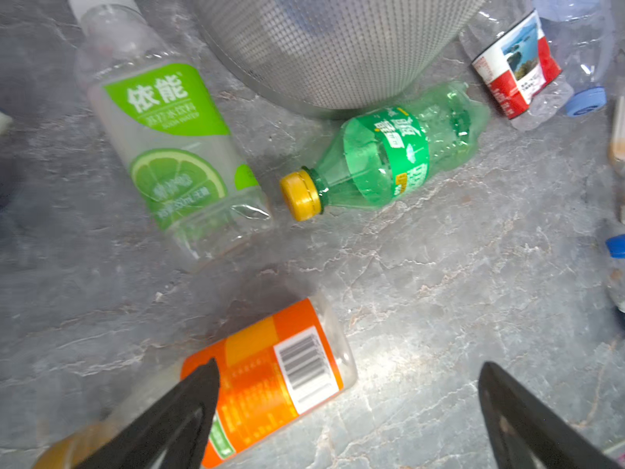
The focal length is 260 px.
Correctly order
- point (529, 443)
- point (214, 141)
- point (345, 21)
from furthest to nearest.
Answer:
point (214, 141), point (345, 21), point (529, 443)

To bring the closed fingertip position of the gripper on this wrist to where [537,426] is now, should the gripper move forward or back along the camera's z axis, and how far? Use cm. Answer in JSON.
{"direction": "back", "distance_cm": 3.4}

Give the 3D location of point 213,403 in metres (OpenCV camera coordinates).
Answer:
(-0.035, 0.056, 0.099)

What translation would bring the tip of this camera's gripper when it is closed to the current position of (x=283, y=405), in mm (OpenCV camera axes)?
(-24, 29, 37)

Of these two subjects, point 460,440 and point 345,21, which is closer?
point 345,21

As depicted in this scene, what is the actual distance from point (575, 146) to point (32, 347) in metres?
0.501

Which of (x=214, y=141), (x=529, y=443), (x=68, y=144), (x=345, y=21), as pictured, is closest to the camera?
(x=529, y=443)

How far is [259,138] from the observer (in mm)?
207

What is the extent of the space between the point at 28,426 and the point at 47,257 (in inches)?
3.54

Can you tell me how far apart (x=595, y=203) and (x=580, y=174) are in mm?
37

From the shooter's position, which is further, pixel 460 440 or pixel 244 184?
pixel 460 440

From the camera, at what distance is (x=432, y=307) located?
0.220m

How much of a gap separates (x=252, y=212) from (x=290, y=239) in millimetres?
59

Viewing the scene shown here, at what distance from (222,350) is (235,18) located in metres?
0.173

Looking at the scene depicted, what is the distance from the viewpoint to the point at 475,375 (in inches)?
8.75

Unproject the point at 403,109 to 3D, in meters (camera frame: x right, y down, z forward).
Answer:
(0.062, -0.079, 0.171)

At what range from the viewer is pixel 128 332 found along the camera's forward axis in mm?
182

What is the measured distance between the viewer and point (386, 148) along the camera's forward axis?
159 millimetres

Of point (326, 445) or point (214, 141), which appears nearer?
point (214, 141)

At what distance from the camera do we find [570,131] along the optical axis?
0.271 metres

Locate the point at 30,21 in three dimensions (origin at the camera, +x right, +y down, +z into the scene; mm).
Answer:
(-180, -129, 189)

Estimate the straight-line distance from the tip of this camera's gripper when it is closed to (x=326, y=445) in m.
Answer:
0.139

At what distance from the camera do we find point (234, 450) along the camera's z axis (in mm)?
134

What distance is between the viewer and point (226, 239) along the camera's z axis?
145mm

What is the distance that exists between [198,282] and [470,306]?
0.227 metres

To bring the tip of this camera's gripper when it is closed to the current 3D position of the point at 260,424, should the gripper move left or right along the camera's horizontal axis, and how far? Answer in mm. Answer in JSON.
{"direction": "left", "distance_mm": 35}

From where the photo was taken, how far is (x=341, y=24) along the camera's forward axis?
0.127 m
